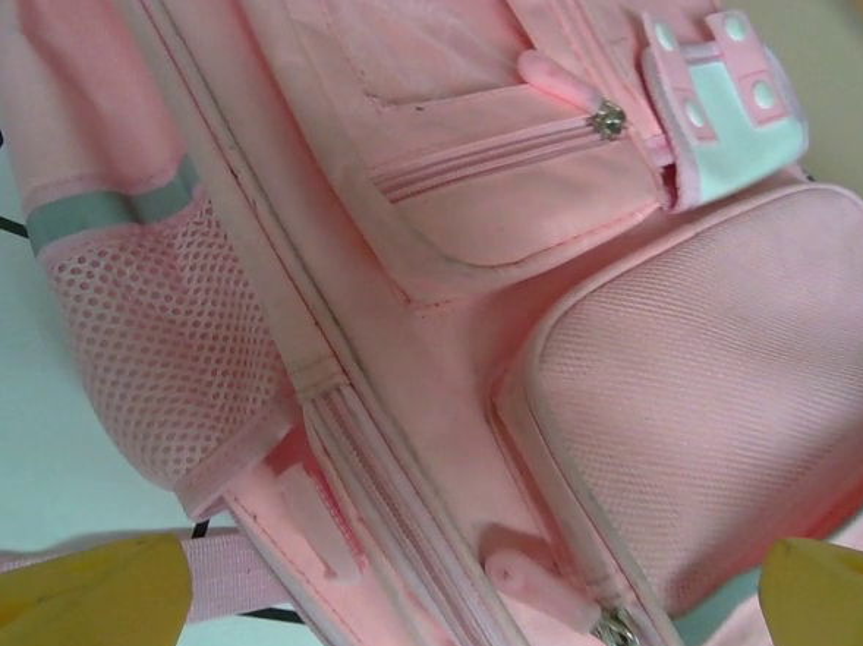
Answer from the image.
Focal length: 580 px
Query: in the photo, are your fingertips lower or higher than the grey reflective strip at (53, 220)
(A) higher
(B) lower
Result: B
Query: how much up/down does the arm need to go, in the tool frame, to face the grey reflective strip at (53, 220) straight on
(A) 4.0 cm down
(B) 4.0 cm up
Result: B
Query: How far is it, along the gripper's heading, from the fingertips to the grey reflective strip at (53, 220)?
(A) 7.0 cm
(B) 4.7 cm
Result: A
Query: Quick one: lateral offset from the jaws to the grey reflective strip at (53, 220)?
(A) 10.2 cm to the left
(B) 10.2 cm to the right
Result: A
